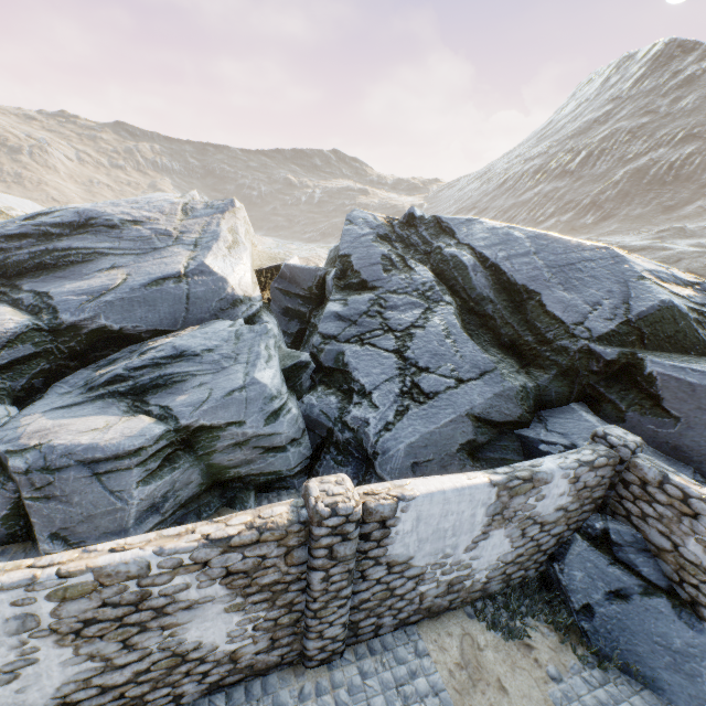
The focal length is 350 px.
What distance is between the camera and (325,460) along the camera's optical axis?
931cm

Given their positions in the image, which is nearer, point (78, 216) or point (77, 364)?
point (77, 364)

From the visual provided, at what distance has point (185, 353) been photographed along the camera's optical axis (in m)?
9.70

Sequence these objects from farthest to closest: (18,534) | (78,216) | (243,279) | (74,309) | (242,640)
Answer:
(78,216), (243,279), (74,309), (18,534), (242,640)

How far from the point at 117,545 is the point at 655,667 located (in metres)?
8.56

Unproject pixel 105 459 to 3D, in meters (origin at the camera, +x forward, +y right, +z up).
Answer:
(6.91, -4.85, -2.08)

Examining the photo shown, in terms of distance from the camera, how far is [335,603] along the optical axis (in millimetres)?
5285

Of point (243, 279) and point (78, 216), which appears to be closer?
point (243, 279)

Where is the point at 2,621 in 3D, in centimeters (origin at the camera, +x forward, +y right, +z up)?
(375, -372, -286)

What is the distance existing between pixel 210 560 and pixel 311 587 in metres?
1.55

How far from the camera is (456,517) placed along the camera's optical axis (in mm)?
5762

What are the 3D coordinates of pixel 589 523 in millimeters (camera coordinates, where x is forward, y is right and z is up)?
(7180, 4813, -3466)

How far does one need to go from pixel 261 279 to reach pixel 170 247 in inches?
164

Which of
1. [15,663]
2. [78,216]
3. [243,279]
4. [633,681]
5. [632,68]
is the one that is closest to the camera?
[15,663]

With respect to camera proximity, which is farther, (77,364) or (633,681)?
(77,364)

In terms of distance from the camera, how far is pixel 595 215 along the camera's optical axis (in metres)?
60.8

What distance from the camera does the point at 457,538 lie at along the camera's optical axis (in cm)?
598

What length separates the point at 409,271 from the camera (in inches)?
480

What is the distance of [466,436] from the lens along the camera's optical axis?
831 centimetres

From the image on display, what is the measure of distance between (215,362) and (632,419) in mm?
10541

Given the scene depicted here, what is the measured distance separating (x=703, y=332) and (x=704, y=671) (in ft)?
26.8

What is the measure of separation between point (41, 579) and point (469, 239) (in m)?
13.1

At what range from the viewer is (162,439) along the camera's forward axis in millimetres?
7344
